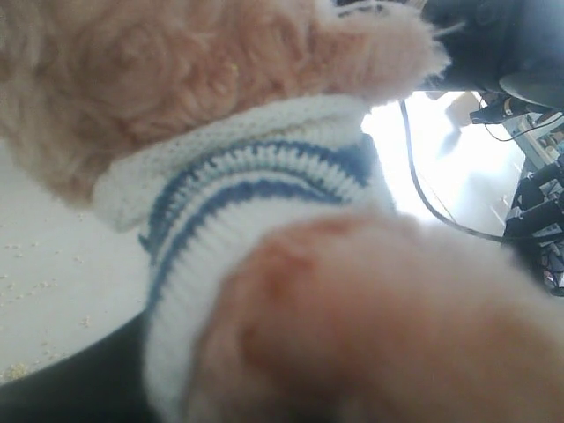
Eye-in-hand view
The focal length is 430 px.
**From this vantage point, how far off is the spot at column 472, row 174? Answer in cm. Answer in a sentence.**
The estimated depth of the spot at column 472, row 174 from the camera is 113.3 cm.

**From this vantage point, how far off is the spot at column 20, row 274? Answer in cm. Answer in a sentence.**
The estimated depth of the spot at column 20, row 274 from the camera is 27.4 cm.

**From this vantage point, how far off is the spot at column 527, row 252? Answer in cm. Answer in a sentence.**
The estimated depth of the spot at column 527, row 252 from the camera is 105.4 cm.

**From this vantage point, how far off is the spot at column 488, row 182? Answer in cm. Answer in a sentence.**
The estimated depth of the spot at column 488, row 182 from the camera is 119.5 cm.

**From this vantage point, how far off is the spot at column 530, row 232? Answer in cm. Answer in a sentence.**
The estimated depth of the spot at column 530, row 232 from the camera is 106.2 cm.

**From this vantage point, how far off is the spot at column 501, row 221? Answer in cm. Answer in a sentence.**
The estimated depth of the spot at column 501, row 221 from the camera is 107.2 cm.

